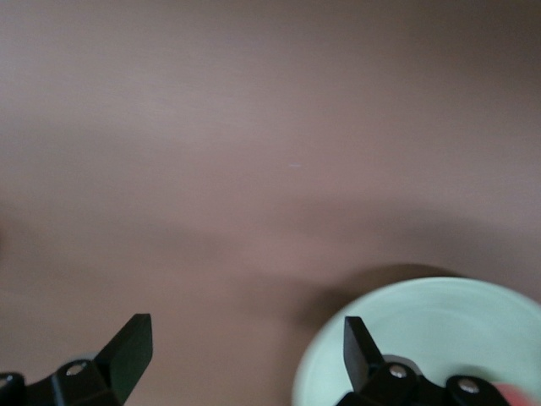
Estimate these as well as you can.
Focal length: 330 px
please estimate depth for point [500, 258]
Reply in plain English.
=> 10.6 in.
dist point [525, 199] to point [495, 391]? Reply in plain English.
=> Somewhere around 8.8 in.
What depth would a depth sensor at the camera report for point [525, 199]? Reply in plain English.
=> The camera is 10.3 in from point [525, 199].
